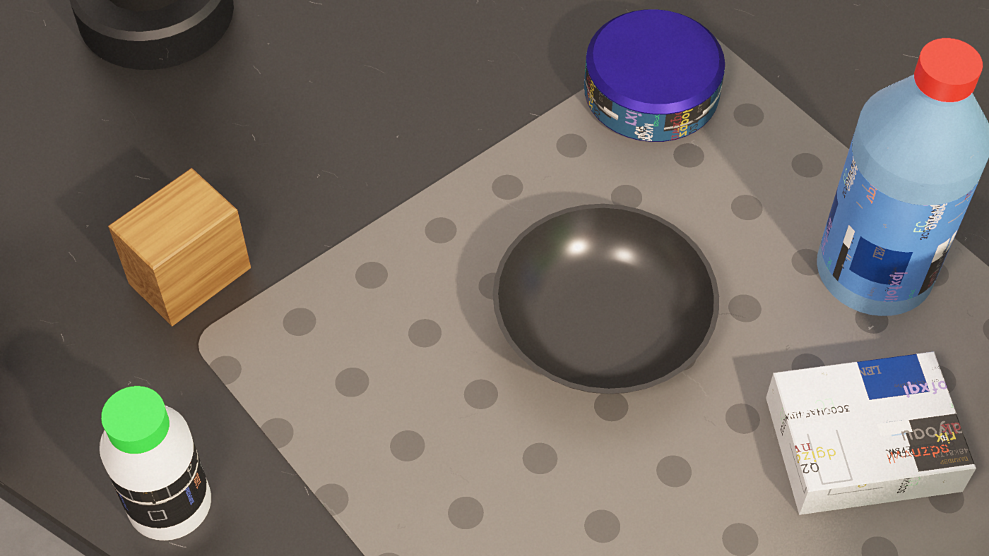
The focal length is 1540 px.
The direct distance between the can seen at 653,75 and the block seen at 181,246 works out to 30 centimetres.
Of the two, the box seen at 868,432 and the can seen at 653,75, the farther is the can.
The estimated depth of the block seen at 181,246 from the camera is 84 centimetres.
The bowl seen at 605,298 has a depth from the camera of 88 centimetres.
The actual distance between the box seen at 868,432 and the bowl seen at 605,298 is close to 17 centimetres.
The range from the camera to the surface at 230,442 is 84 centimetres.
